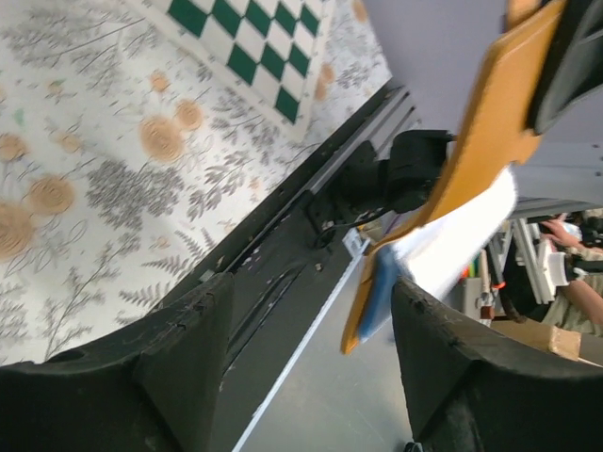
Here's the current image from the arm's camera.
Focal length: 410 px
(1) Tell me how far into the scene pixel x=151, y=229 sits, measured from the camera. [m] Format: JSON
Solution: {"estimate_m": 0.350}
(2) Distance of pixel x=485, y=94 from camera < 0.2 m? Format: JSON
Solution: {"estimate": true}
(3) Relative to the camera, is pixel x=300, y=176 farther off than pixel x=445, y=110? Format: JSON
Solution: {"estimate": false}
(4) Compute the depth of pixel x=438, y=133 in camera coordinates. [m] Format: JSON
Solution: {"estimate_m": 0.468}
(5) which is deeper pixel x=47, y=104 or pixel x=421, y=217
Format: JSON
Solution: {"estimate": "pixel x=47, y=104"}
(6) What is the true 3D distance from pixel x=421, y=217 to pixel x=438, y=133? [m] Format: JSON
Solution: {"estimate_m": 0.375}
